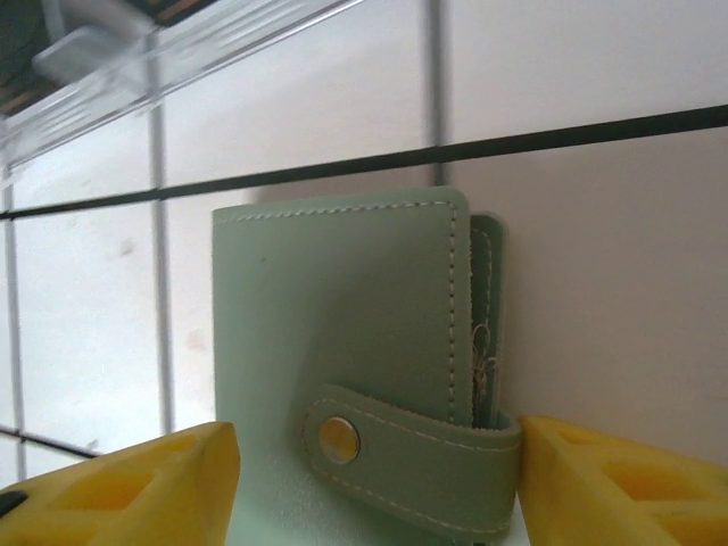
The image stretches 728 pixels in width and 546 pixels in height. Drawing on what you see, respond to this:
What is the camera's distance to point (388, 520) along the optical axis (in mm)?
90

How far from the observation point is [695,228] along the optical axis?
3.36 inches

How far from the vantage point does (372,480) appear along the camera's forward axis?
88 mm

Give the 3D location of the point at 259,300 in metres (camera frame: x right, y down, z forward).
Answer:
(-0.024, 0.005, 0.103)

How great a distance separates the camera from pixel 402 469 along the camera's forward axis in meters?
0.085

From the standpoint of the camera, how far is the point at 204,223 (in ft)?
0.474

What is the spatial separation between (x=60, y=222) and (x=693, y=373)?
214 millimetres

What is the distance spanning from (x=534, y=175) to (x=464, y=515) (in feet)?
0.231

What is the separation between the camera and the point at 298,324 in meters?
0.098

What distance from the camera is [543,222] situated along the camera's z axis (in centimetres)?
9.8

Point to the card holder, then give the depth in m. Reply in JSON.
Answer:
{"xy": [342, 331], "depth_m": 0.094}

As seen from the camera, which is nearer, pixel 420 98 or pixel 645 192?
pixel 645 192

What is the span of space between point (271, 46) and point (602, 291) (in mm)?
110

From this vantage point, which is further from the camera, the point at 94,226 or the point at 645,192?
the point at 94,226

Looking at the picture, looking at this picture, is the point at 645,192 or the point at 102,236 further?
the point at 102,236

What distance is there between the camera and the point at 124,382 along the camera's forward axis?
167 mm

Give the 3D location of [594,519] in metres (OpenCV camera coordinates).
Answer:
(0.032, 0.034, 0.062)

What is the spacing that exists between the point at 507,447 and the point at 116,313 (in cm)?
14.8
